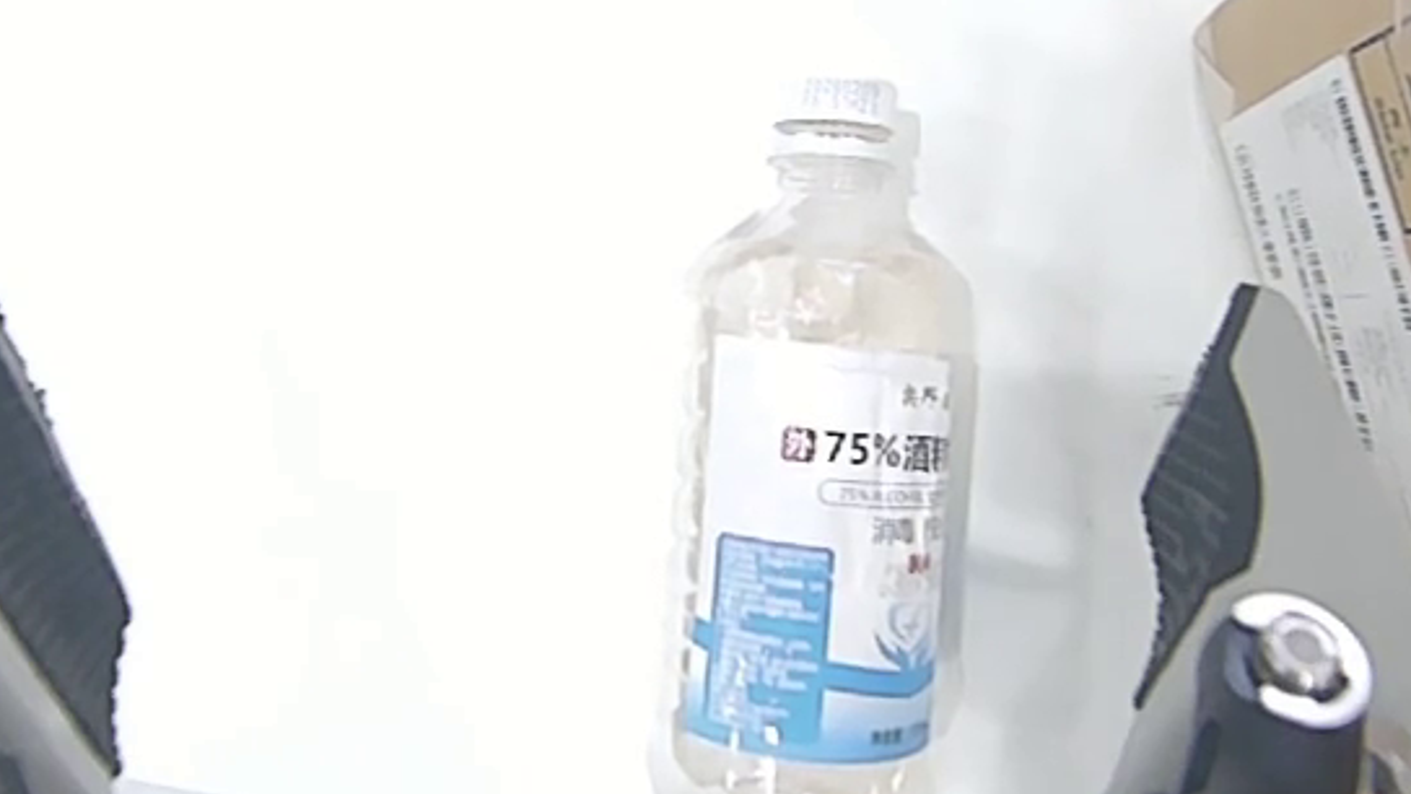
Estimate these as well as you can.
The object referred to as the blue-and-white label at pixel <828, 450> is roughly 8.9 cm long.
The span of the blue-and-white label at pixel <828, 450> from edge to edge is 5.4 cm.
